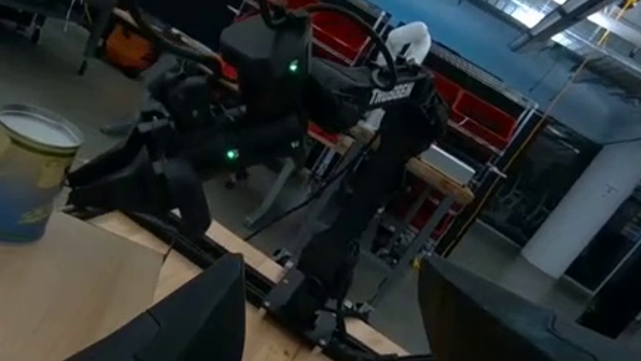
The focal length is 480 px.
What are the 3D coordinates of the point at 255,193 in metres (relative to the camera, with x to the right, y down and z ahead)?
(-0.545, 0.112, 3.946)

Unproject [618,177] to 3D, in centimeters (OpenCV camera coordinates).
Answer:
(323.6, -2.8, 534.1)

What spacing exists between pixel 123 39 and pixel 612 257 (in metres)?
5.784

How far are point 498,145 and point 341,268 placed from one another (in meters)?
4.371

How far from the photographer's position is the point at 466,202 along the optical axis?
2669mm

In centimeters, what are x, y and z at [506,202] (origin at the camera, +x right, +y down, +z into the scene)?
(211.1, 25.7, 555.1)

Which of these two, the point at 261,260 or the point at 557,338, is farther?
the point at 261,260

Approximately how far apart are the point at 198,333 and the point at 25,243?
0.401 metres

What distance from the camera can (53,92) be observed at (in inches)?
140.79

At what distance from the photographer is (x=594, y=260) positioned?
551.1cm

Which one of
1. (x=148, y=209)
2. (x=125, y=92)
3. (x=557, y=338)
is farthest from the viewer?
(x=125, y=92)

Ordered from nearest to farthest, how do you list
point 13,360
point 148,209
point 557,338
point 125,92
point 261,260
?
point 557,338, point 13,360, point 148,209, point 261,260, point 125,92

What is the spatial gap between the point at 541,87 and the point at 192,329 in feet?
19.600

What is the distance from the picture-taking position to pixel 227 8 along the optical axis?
14.487 feet

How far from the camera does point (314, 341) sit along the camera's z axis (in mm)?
779

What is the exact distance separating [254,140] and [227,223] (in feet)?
9.363

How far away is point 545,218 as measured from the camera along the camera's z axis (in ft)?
18.218

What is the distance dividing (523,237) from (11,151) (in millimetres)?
5871

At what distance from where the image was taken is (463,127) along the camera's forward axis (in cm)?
470.3

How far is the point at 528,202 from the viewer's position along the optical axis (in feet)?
18.141

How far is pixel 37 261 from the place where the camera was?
37.9cm

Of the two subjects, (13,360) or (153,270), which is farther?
(153,270)

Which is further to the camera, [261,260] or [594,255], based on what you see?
[594,255]
